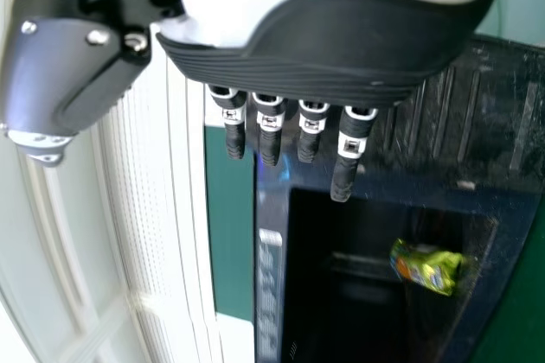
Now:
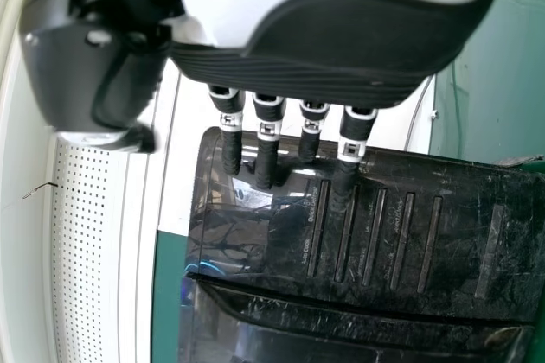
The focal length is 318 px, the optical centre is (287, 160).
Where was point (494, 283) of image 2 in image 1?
[527, 156]
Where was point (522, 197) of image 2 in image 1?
out of view
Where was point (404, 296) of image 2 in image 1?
[445, 164]
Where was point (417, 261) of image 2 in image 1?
[457, 131]
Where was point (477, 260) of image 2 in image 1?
[513, 134]
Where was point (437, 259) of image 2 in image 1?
[475, 131]
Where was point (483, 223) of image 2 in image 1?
[518, 98]
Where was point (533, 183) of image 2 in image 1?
out of view
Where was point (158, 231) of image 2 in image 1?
[204, 125]
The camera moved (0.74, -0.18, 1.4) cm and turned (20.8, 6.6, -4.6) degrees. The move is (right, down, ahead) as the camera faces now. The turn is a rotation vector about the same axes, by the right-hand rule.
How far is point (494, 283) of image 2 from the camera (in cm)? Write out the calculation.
In image 1: (527, 156)
Lens distortion: too large to triangulate
Estimated depth ≈ 14.4 cm
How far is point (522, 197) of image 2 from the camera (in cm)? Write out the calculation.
In image 1: out of view, so can't triangulate
Estimated depth ≈ 14.6 cm
